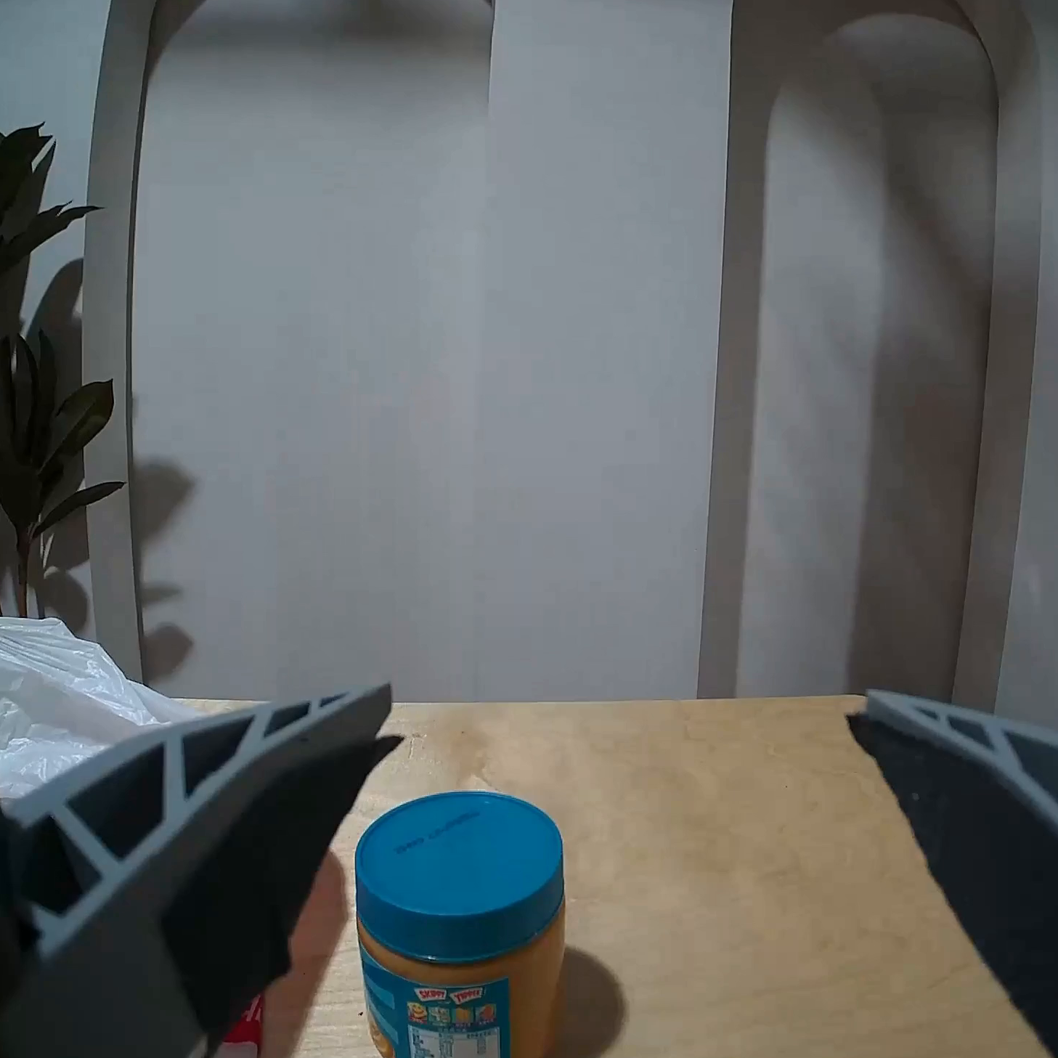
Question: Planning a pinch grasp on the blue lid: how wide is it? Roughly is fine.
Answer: 0.07 m

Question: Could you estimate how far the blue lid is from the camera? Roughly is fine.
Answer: 0.23 m

